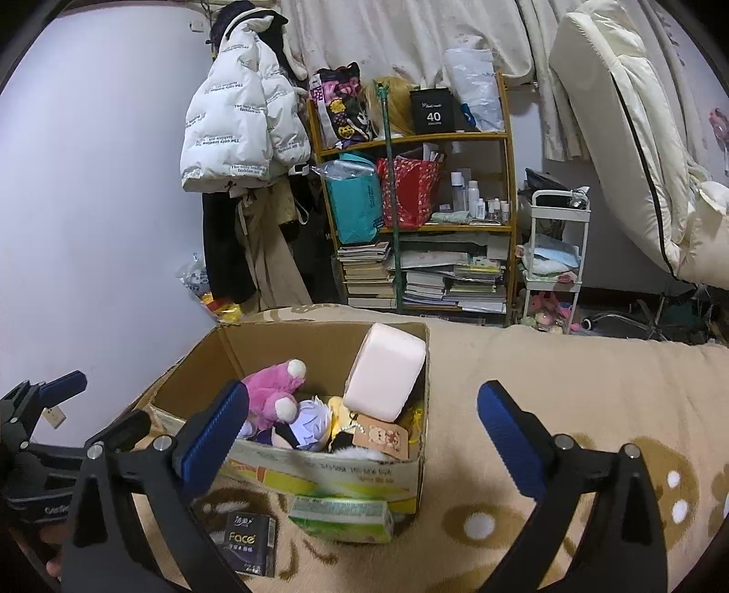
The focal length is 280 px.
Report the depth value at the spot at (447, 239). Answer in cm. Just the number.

99.8

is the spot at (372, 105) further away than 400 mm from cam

yep

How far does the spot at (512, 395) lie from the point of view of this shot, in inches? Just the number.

11.5

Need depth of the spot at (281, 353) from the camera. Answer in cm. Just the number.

30.9

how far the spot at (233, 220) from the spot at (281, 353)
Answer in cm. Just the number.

83.5

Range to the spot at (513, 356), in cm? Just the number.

34.9

